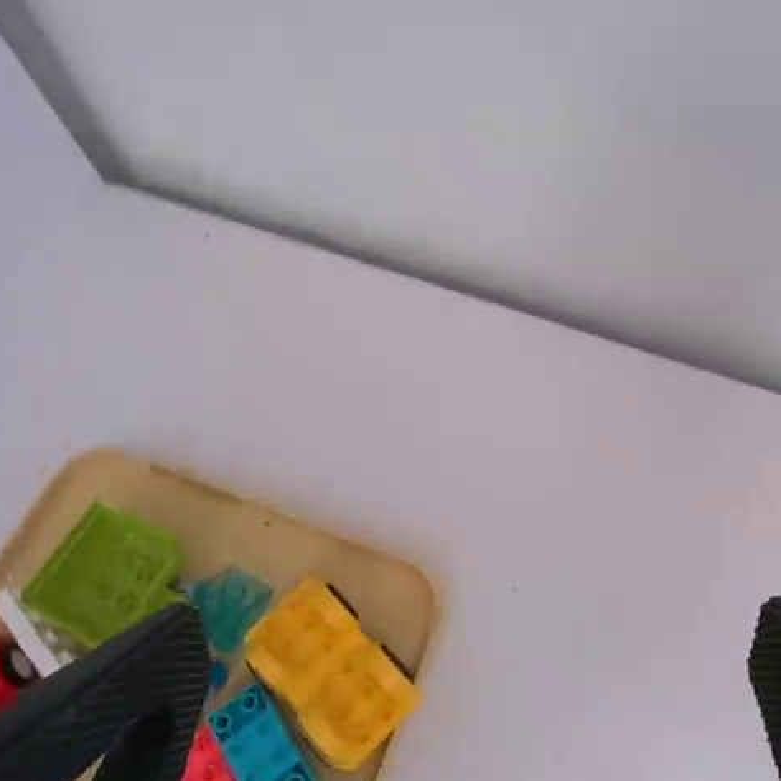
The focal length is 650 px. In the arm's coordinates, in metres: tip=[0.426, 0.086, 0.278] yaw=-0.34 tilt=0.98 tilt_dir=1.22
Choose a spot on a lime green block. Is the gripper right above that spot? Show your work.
Lime green block: at (106, 574)
Where the gripper would land: (476, 732)
Error right in the image ~ -0.210 m
Error up in the image ~ 0.077 m
Image right, in the arm's axes = (cos(yaw), sin(yaw)) = (cos(-0.34), sin(-0.34)) = (0.943, -0.333)
Image up, in the arm's axes = (-sin(yaw), cos(yaw)) = (0.333, 0.943)
Move = error right * image right + error up * image up = -0.210 * (0.943, -0.333) + 0.077 * (0.333, 0.943) = (-0.172, 0.143) m
Goal = tip + move = (0.426, 0.086) + (-0.172, 0.143) = (0.254, 0.229) m
Distance to move = sqrt((-0.172)**2 + 0.143**2) = 0.224 m
Lined up (within 0.02 m)? 0.224 >= 0.02, so no
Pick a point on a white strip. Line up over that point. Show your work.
White strip: at (32, 633)
Where the gripper would land: (476, 732)
Error right in the image ~ -0.245 m
Error up in the image ~ 0.046 m
Image right, in the arm's axes = (cos(yaw), sin(yaw)) = (cos(-0.34), sin(-0.34)) = (0.943, -0.333)
Image up, in the arm's axes = (-sin(yaw), cos(yaw)) = (0.333, 0.943)
Move = error right * image right + error up * image up = -0.245 * (0.943, -0.333) + 0.046 * (0.333, 0.943) = (-0.216, 0.125) m
Goal = tip + move = (0.426, 0.086) + (-0.216, 0.125) = (0.210, 0.211) m
Distance to move = sqrt((-0.216)**2 + 0.125**2) = 0.250 m
Lined up to begin with (within 0.02 m)? 0.250 >= 0.02, so no
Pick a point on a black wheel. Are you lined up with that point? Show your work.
Black wheel: at (17, 664)
Where the gripper would land: (476, 732)
Error right in the image ~ -0.257 m
Error up in the image ~ 0.032 m
Image right, in the arm's axes = (cos(yaw), sin(yaw)) = (cos(-0.34), sin(-0.34)) = (0.943, -0.333)
Image up, in the arm's axes = (-sin(yaw), cos(yaw)) = (0.333, 0.943)
Move = error right * image right + error up * image up = -0.257 * (0.943, -0.333) + 0.032 * (0.333, 0.943) = (-0.232, 0.116) m
Goal = tip + move = (0.426, 0.086) + (-0.232, 0.116) = (0.194, 0.202) m
Distance to move = sqrt((-0.232)**2 + 0.116**2) = 0.259 m
Lined up (within 0.02 m)? 0.259 >= 0.02, so no
